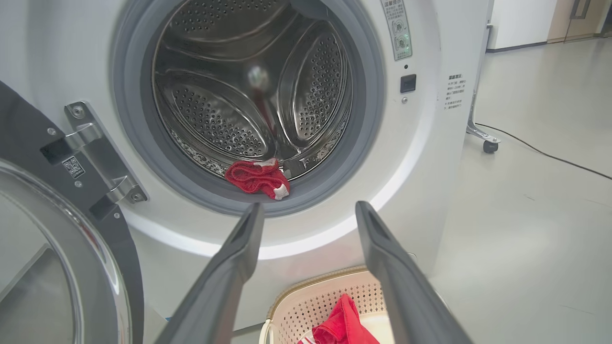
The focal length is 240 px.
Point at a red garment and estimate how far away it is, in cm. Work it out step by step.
Pixel: (256, 176)
Endpoints: (232, 182), (286, 178)
Apparent size = sqrt((286 - 232)**2 + (182 - 178)**2) = 54 px
Real size ~ 8.6 cm
Depth = focal length * real size / apparent size = 240 * 8.6 / 54 = 38.2 cm
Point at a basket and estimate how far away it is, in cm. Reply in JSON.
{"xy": [300, 309], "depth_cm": 42.9}
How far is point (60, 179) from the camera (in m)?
0.206
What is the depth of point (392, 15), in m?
0.257
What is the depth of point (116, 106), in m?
0.250
